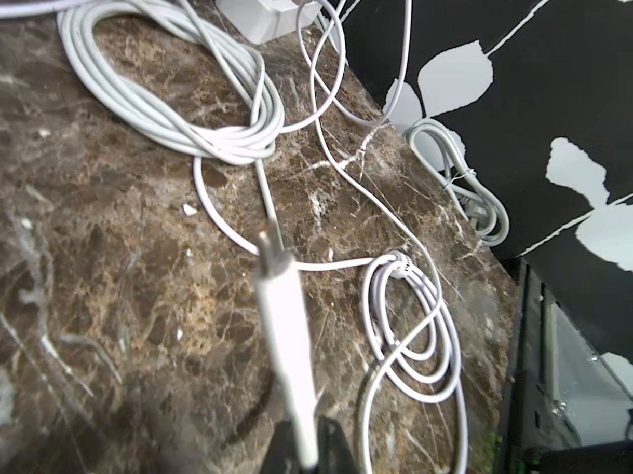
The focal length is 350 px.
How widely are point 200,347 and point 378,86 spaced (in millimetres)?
457

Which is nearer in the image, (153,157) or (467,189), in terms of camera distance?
(153,157)

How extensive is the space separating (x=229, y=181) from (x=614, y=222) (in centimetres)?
46.7

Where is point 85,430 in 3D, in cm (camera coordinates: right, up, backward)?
(-7.5, -5.9, -11.1)

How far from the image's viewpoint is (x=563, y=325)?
0.441m

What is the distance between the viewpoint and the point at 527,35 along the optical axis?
0.408 metres

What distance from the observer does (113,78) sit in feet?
0.533

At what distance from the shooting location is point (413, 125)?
0.448 meters

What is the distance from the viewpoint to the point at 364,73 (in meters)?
0.508

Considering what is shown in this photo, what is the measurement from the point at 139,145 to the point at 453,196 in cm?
36.9

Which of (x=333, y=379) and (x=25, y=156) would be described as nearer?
(x=25, y=156)

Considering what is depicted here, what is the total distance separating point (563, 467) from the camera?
205mm

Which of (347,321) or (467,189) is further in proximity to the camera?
(467,189)

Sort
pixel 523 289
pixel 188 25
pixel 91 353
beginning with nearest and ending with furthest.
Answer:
pixel 91 353 < pixel 188 25 < pixel 523 289

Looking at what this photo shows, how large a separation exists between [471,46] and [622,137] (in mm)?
194

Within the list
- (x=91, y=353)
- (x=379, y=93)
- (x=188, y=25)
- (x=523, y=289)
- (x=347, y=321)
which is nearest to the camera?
(x=91, y=353)

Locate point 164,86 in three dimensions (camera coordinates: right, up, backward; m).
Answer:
(-0.094, 0.087, -0.212)

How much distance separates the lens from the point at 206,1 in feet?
0.949

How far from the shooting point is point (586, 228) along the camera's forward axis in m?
0.444

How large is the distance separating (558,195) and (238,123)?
41.6 centimetres

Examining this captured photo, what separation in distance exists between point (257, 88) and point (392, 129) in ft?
0.754

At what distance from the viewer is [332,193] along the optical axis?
0.269 meters

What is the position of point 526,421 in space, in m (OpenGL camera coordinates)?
(0.156, -0.128, -0.263)
